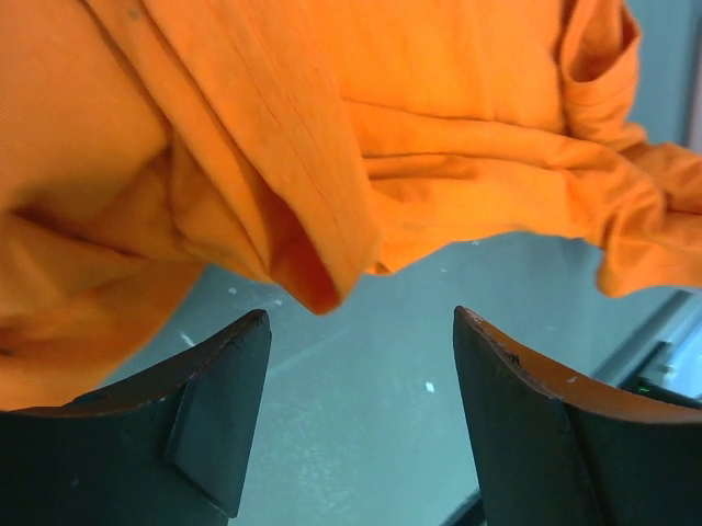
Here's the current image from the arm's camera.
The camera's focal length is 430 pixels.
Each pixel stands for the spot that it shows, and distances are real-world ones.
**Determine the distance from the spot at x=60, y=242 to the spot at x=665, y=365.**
approx. 65 cm

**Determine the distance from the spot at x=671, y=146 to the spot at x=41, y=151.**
approx. 36 cm

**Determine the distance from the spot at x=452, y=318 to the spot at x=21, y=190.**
approx. 21 cm

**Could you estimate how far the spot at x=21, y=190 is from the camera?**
approx. 9 cm

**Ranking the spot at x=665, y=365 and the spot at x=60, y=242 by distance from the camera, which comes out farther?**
the spot at x=665, y=365

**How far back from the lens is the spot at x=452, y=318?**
approx. 25 cm

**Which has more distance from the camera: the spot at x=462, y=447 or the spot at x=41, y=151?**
the spot at x=462, y=447

